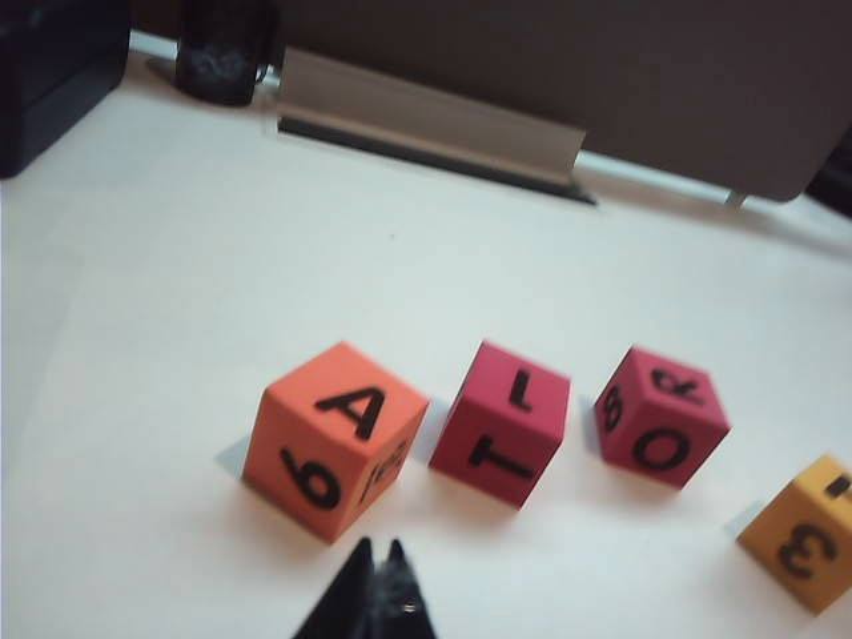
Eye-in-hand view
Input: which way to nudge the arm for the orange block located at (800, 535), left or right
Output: right
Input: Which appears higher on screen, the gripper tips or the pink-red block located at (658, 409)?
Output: the pink-red block located at (658, 409)
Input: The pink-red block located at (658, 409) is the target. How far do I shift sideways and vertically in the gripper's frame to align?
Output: 4.9 inches right and 4.6 inches down
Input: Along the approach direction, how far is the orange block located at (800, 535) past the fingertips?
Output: about 6.0 inches
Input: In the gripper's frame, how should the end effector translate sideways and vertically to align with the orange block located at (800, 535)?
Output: 7.5 inches right and 6.4 inches down
